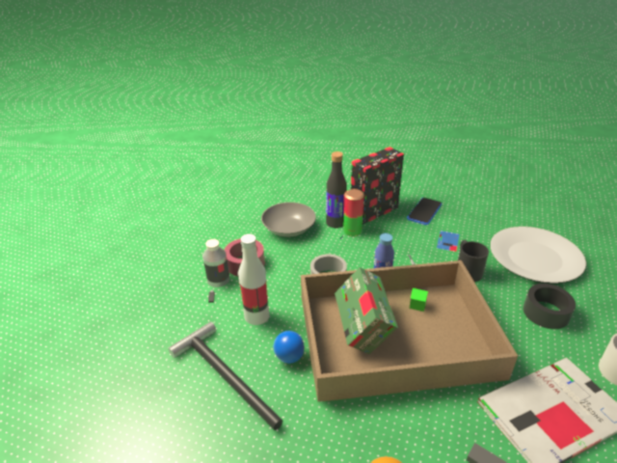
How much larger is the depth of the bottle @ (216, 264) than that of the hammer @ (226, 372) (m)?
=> 0.205 metres, approximately.
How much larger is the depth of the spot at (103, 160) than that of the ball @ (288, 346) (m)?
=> 0.822 metres, approximately.
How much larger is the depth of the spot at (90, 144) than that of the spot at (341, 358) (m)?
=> 0.897 metres, approximately.
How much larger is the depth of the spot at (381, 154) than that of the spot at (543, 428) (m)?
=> 0.515 metres, approximately.
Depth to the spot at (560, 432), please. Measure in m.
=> Its depth is about 0.890 metres.
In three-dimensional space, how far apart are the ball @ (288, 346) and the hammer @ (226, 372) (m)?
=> 0.139 metres
